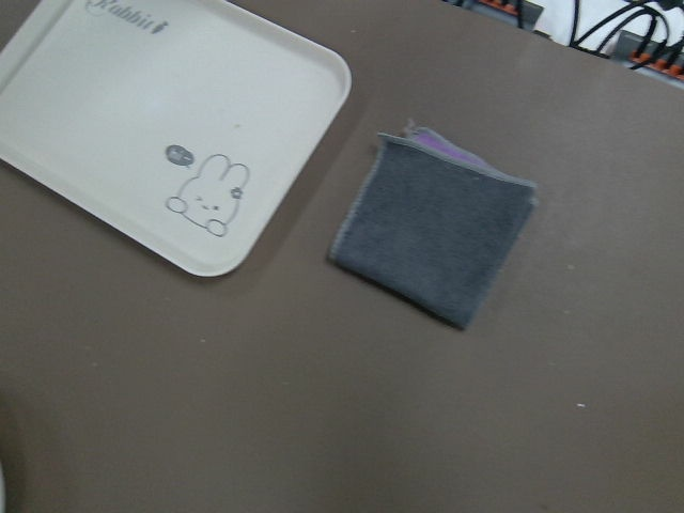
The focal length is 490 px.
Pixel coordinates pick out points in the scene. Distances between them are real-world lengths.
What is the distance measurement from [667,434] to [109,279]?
0.439 m

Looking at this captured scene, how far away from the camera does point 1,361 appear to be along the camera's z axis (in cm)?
40.0

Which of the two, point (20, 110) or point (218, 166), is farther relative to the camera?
point (20, 110)

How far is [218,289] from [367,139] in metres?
0.174

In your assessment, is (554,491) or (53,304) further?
(53,304)

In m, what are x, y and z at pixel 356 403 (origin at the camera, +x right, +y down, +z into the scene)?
(0.010, 0.111, 0.368)

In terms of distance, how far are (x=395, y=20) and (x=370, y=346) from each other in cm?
28.6

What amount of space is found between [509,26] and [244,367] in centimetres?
36.4

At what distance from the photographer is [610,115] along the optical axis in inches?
15.82

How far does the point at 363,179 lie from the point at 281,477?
238 millimetres

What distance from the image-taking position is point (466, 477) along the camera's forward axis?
0.350 meters

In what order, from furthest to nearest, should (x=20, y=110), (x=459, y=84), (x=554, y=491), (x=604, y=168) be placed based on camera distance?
(x=20, y=110) → (x=459, y=84) → (x=604, y=168) → (x=554, y=491)

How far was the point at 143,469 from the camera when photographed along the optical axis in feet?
1.217

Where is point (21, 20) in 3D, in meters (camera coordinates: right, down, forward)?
(-0.312, -0.227, 0.477)

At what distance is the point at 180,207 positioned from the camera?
41.6 cm

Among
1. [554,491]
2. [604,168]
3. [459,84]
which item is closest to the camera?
[554,491]

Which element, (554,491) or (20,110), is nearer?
(554,491)

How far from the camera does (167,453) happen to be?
14.65 inches

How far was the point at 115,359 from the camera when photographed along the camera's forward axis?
39.2 centimetres

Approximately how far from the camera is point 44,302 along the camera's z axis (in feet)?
1.340

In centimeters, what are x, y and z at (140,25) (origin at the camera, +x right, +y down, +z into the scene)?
(-19.0, -21.5, 46.1)

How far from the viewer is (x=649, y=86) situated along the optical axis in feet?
1.329

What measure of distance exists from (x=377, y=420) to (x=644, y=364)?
198mm
